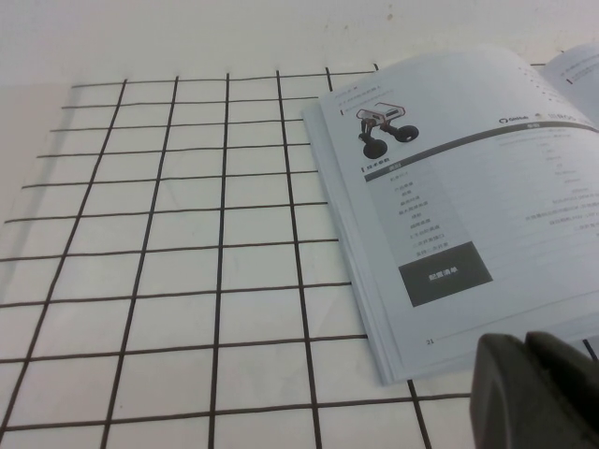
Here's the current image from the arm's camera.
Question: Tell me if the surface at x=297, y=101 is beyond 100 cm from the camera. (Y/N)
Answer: N

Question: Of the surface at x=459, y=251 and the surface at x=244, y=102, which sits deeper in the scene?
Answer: Farther: the surface at x=244, y=102

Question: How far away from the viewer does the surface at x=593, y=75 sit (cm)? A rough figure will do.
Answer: Around 50 cm.

